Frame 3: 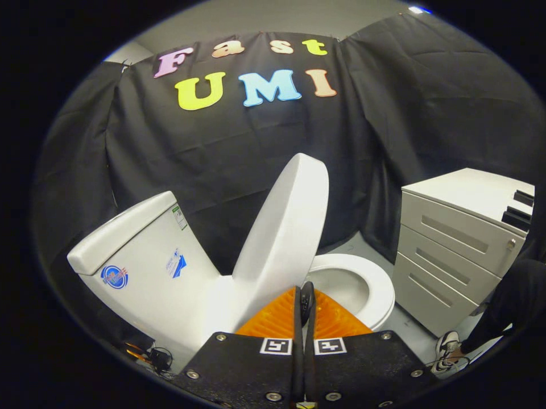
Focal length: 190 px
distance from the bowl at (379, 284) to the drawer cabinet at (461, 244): 219mm
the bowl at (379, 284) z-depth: 311mm
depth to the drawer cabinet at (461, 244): 233mm
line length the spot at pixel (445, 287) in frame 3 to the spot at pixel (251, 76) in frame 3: 1399mm
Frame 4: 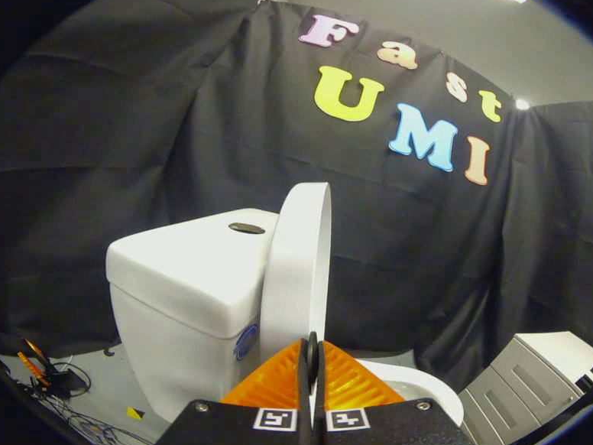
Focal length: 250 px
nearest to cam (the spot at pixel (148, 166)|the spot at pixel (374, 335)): the spot at pixel (148, 166)
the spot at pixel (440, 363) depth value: 893mm
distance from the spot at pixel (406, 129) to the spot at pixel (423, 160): 179mm
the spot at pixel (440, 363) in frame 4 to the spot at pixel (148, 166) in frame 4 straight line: 1611mm
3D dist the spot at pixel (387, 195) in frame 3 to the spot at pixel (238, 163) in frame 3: 847mm
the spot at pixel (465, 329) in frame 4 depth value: 876mm
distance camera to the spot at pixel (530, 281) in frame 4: 688mm
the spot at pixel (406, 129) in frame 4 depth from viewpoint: 972mm
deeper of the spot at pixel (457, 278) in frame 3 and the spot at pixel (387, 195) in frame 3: the spot at pixel (387, 195) in frame 3
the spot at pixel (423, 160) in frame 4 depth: 977mm
